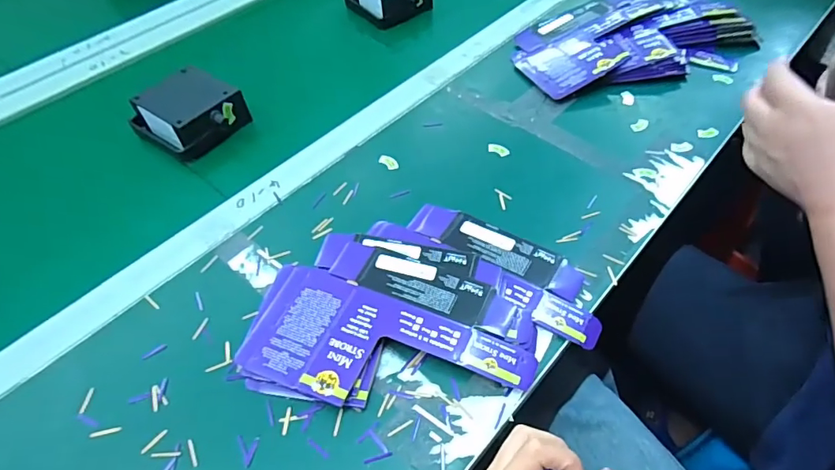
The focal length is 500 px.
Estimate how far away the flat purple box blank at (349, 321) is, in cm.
39.0
